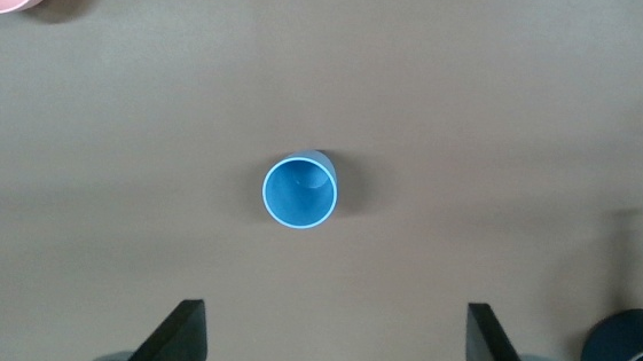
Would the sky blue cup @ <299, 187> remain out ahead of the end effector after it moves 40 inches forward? Nope.
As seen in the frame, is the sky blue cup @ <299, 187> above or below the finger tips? The sky blue cup @ <299, 187> appears above the finger tips in the frame.
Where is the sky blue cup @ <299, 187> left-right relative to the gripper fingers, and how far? Approximately 2.9 inches left.
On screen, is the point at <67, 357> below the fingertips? Yep.
